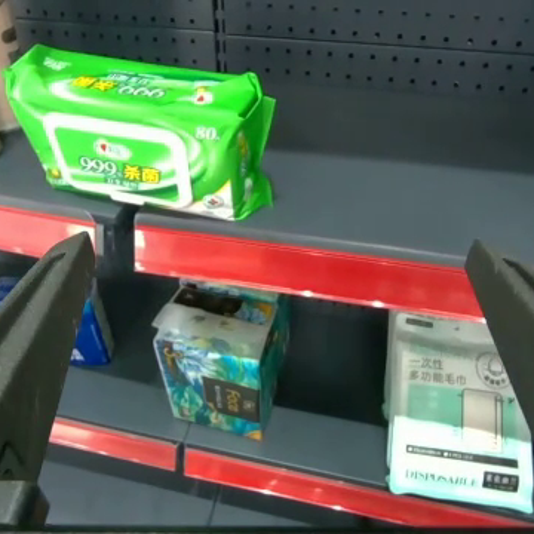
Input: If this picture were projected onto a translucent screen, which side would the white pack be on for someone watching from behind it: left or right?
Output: left
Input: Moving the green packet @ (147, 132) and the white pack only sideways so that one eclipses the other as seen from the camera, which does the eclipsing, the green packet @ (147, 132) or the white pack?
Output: the green packet
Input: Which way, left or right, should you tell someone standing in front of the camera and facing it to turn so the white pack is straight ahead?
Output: left
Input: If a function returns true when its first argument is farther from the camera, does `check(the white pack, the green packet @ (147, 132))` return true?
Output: yes
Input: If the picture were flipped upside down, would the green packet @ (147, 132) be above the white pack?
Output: no
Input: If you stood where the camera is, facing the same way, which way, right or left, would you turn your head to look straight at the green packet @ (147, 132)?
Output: left
